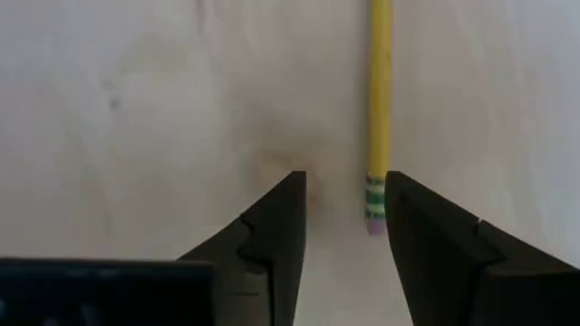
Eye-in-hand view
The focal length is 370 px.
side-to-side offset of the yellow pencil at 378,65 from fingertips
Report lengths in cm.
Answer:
1.6 centimeters to the right
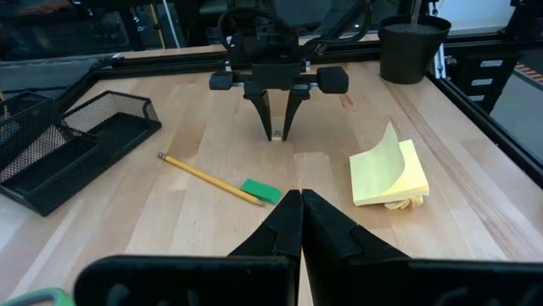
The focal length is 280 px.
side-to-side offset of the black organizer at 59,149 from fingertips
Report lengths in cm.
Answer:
31.6 centimeters to the left
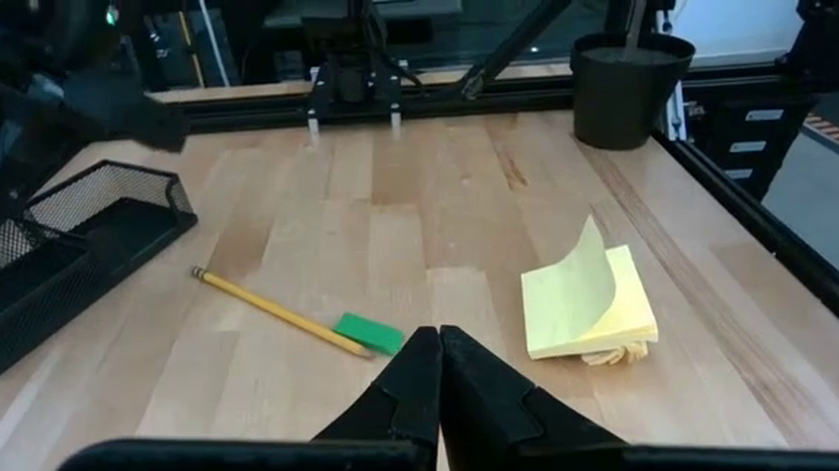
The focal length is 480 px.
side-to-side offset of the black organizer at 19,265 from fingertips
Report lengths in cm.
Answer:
31.7 centimeters to the left
